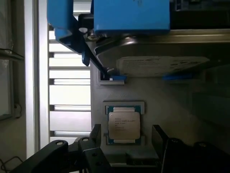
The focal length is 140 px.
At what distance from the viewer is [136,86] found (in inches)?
7.89

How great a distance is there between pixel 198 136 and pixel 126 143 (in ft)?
0.338

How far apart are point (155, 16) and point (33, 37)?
0.220 metres

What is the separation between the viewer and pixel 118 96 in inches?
7.92

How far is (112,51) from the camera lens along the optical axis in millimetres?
67

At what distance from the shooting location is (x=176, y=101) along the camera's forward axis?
19.9 centimetres

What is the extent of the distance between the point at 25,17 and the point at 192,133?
0.297m

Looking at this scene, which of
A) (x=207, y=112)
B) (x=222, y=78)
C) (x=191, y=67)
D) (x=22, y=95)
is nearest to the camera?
(x=191, y=67)

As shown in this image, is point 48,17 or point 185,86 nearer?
point 48,17

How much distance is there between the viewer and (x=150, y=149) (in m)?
0.203

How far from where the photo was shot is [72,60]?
0.695 ft

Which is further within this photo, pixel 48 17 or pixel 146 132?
pixel 146 132

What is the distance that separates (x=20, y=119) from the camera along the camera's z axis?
41.42 inches

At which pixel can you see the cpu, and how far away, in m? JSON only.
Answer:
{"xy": [124, 124], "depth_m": 0.189}

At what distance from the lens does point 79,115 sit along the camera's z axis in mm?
212

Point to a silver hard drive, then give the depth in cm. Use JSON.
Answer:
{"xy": [161, 65], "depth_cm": 10.6}

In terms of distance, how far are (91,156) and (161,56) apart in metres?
0.068

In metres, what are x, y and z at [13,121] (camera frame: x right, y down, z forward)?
(-0.766, 0.252, 1.055)

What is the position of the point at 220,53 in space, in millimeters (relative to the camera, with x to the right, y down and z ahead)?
(55, -18, 72)
